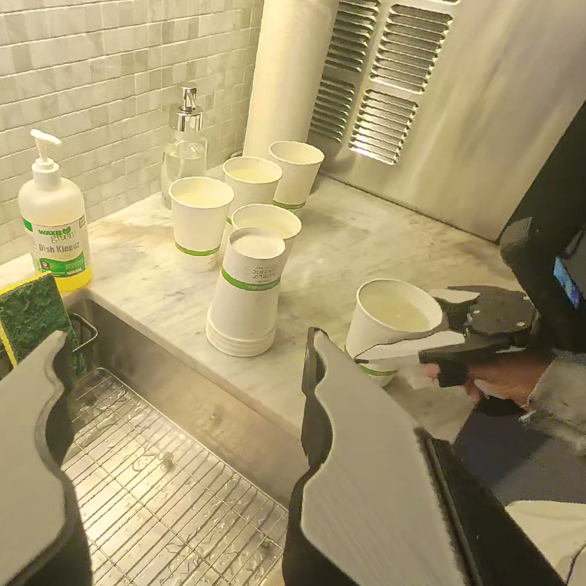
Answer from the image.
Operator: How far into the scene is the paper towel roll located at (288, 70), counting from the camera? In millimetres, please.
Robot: 813 millimetres.
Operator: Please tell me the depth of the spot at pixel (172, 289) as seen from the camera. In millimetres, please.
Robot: 628 millimetres.
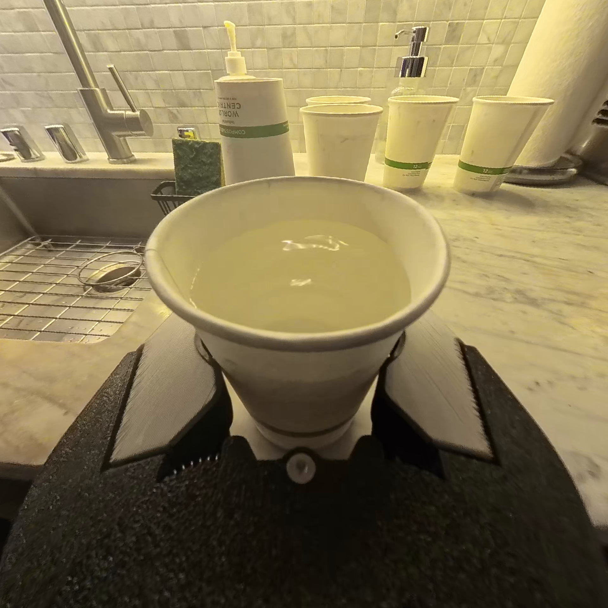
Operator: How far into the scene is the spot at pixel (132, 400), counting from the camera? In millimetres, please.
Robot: 69 millimetres.
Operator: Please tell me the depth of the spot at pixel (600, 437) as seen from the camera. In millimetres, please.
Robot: 134 millimetres.
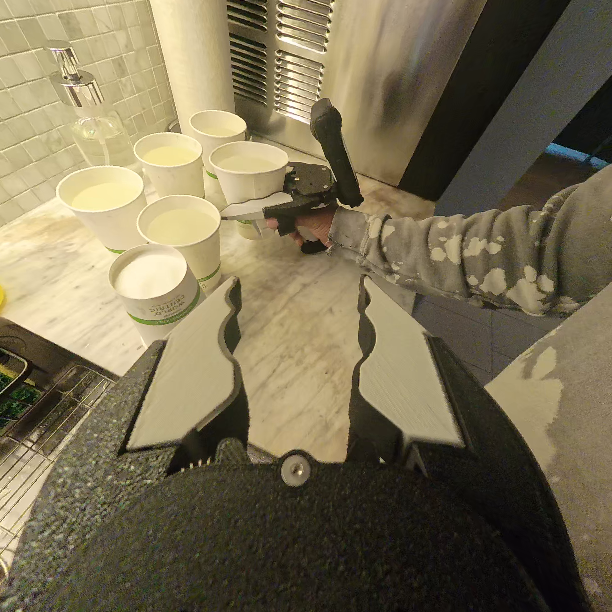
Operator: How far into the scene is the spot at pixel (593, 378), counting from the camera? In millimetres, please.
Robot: 159 millimetres.
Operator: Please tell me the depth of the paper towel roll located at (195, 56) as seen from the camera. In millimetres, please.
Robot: 417 millimetres.
